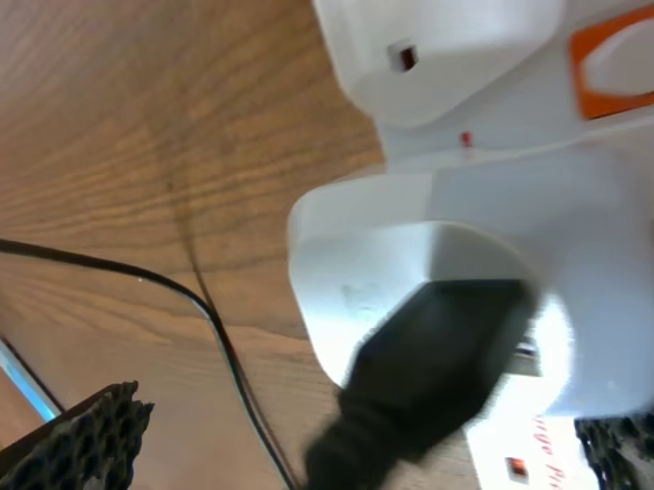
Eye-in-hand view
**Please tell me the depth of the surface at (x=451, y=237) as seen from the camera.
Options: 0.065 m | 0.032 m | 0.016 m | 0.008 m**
0.065 m

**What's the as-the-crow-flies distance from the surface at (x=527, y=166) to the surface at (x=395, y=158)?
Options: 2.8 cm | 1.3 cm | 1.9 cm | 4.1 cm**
4.1 cm

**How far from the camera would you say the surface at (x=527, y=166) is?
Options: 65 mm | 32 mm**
65 mm

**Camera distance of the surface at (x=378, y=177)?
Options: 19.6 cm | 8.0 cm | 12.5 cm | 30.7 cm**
8.0 cm

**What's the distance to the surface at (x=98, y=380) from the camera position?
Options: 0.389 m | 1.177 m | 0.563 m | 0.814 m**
0.389 m

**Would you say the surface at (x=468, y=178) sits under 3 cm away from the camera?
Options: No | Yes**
No

